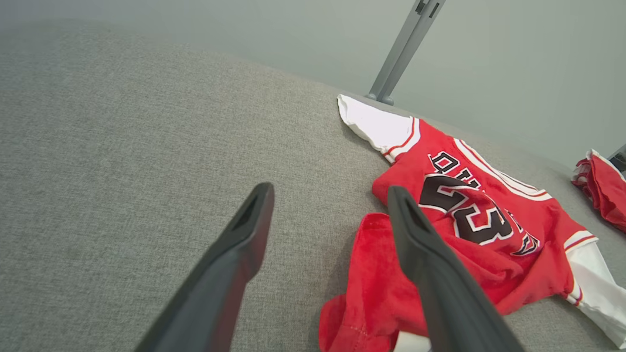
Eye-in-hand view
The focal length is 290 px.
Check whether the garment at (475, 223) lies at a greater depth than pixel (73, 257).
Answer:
yes
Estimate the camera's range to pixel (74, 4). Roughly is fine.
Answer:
60cm
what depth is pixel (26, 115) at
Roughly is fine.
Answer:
22cm
